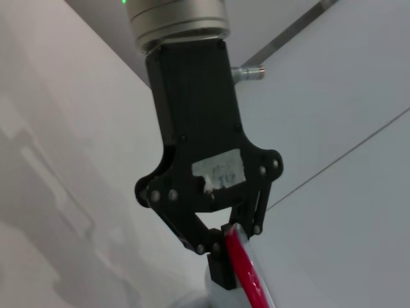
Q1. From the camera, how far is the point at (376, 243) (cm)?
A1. 54.1 cm

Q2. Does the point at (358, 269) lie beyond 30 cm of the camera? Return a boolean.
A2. true

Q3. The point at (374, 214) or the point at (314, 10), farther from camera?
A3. the point at (314, 10)

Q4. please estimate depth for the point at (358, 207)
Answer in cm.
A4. 58.6 cm

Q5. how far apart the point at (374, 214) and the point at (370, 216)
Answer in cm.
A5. 0.7 cm

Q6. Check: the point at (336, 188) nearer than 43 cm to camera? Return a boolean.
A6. false

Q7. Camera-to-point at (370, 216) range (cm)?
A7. 56.8 cm

